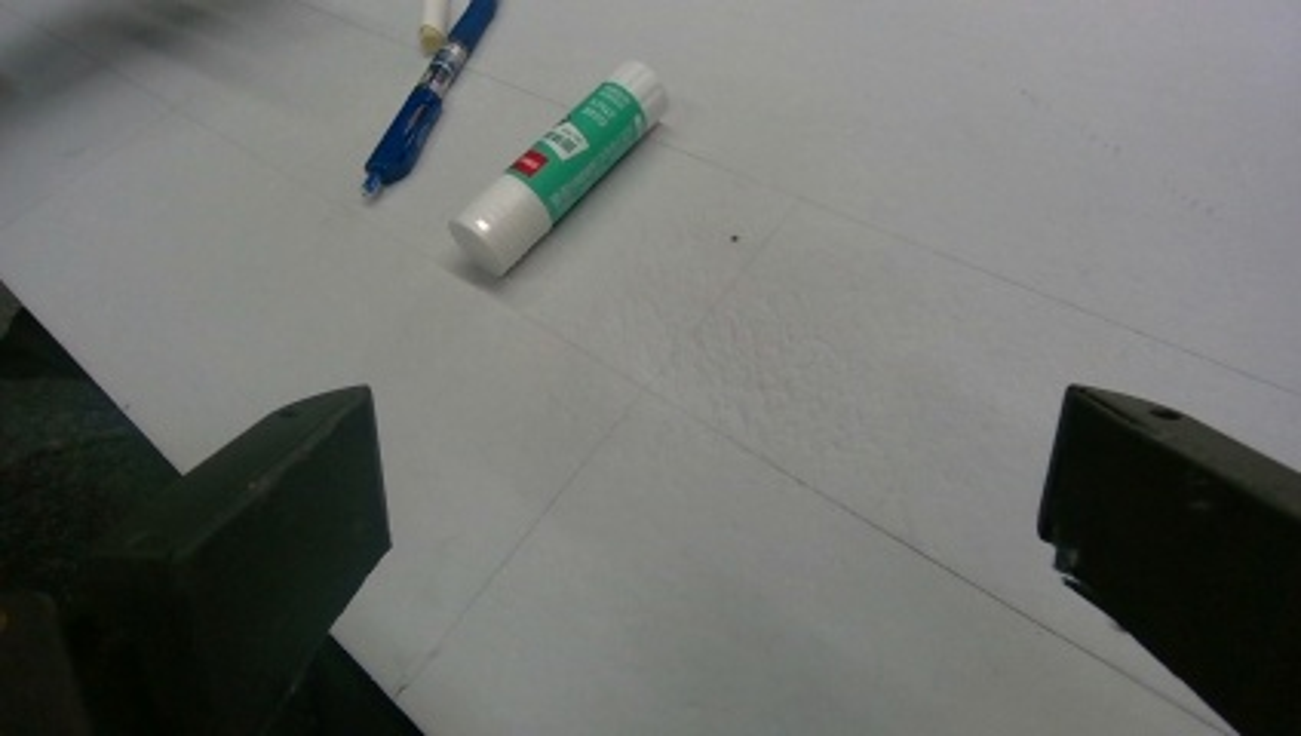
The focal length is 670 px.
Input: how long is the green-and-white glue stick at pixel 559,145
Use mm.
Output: The estimated length of the green-and-white glue stick at pixel 559,145 is 98 millimeters.
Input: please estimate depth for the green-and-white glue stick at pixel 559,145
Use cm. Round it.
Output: The range from the camera to the green-and-white glue stick at pixel 559,145 is 24 centimeters.
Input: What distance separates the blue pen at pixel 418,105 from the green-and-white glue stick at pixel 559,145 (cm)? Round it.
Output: In the real scene, the blue pen at pixel 418,105 and the green-and-white glue stick at pixel 559,145 are separated by 9 centimeters, point to point.
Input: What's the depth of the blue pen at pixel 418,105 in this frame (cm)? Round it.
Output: In camera coordinates, the blue pen at pixel 418,105 has a depth of 29 centimeters.
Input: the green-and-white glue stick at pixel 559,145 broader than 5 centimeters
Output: No
